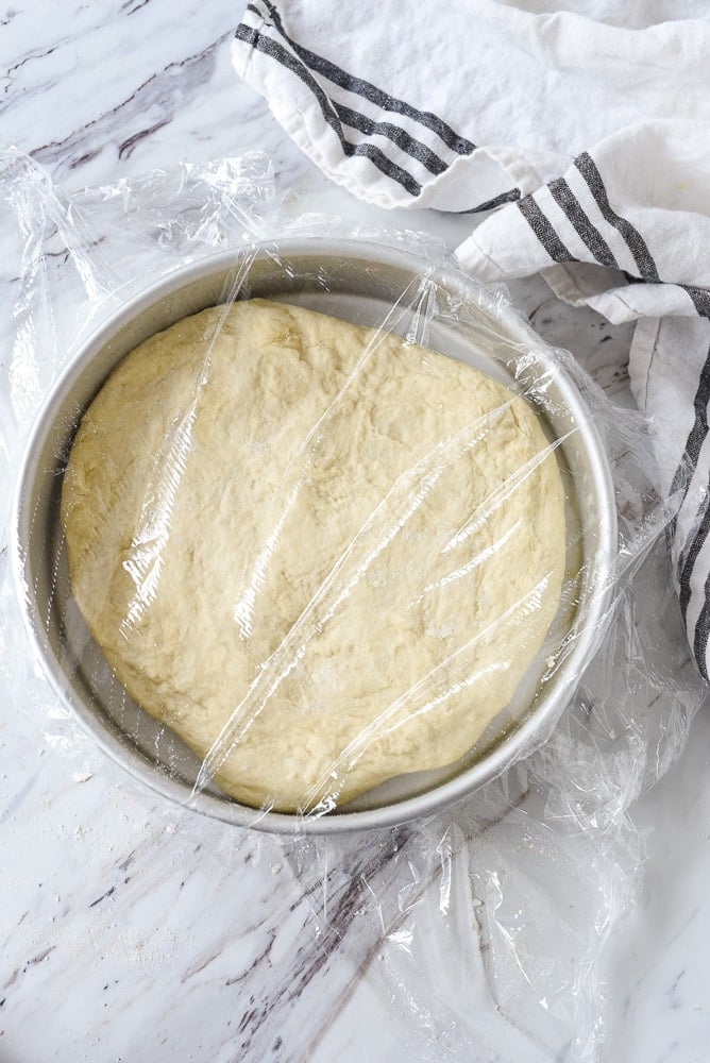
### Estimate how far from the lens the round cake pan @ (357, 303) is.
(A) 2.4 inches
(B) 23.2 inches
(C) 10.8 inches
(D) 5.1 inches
B

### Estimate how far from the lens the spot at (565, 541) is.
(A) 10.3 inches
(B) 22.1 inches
B

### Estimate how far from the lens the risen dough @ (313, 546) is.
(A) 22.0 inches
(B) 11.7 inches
A

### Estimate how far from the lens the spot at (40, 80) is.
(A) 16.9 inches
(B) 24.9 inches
B

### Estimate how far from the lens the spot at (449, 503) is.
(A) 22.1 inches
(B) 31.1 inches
A

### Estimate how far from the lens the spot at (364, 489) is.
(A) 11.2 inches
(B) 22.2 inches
B

